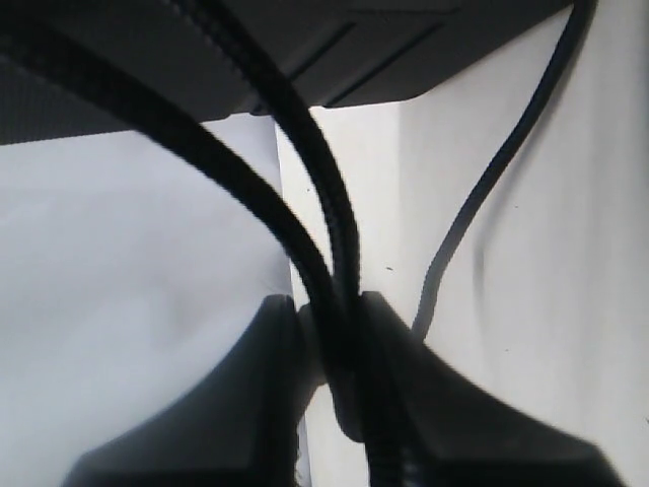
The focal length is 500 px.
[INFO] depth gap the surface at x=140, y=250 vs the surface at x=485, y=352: 100 mm.
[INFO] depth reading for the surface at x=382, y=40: 167 mm.
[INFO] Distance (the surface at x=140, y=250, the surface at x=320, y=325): 278 mm.
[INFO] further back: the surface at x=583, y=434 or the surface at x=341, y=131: The surface at x=341, y=131.
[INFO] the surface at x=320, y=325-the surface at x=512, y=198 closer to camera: The surface at x=320, y=325.
